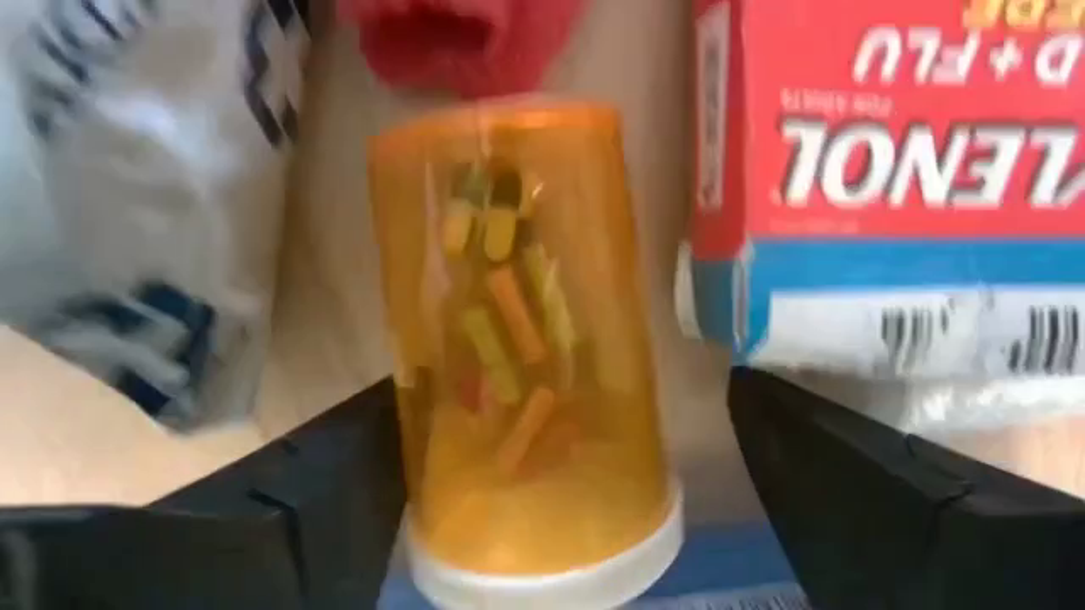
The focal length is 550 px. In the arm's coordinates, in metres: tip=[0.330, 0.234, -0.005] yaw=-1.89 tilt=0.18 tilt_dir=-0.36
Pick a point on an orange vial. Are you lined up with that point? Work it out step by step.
Orange vial: at (516, 322)
Where the gripper would land: (594, 399)
Error right in the image ≈ -0.014 m
Error up in the image ≈ 0.022 m
Image right, in the arm's axes = (cos(yaw), sin(yaw)) = (cos(-1.89), sin(-1.89)) = (-0.314, -0.949)
Image up, in the arm's axes = (-sin(yaw), cos(yaw)) = (0.949, -0.314)
Move = error right × image right + error up × image up = -0.014 × (-0.314, -0.949) + 0.022 × (0.949, -0.314) = (0.025, 0.006) m
New position = tip + move = (0.330, 0.234) + (0.025, 0.006) = (0.355, 0.240) m
Distance to move = √(0.025² + 0.006²) = 0.026 m
Lined up (within 0.02 m)? 0.026 ≥ 0.02, so no
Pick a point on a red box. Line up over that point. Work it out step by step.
Red box: at (897, 153)
Where the gripper would land: (594, 399)
Error right in the image ≈ 0.040 m
Error up in the image ≈ 0.045 m
Image right, in the arm's axes = (cos(yaw), sin(yaw)) = (cos(-1.89), sin(-1.89)) = (-0.314, -0.949)
Image up, in the arm's axes = (-sin(yaw), cos(yaw)) = (0.949, -0.314)
Move = error right × image right + error up × image up = 0.040 × (-0.314, -0.949) + 0.045 × (0.949, -0.314) = (0.030, -0.052) m
New position = tip + move = (0.330, 0.234) + (0.030, -0.052) = (0.360, 0.182) m
Distance to move = √(0.030² + (-0.052)²) = 0.060 m
Lined up before moving (within 0.02 m)? 0.060 ≥ 0.02, so no
